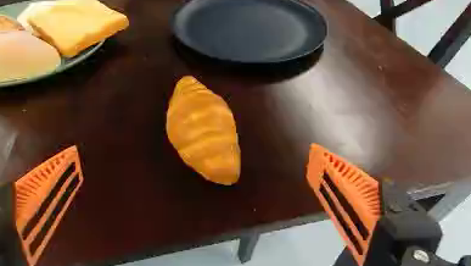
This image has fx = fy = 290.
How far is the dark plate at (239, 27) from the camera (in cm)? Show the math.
Actual span ≈ 24.6 cm
Opposite edges: (171, 22), (326, 35)
Apparent span = √((326 − 171)² + (35 − 22)²) = 156 px
Depth = focal length × actual span / apparent span = 290 × 24.6 / 156 = 45.7 cm
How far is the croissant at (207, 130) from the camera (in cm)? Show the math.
Actual span ≈ 7.0 cm
Opposite edges: (166, 130), (236, 130)
Apparent span = 236 − 166 = 70 px
Depth = focal length × actual span / apparent span = 290 × 7.0 / 70 = 29.0 cm
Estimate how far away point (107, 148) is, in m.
0.306
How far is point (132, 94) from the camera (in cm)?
37.1
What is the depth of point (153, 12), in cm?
54.9
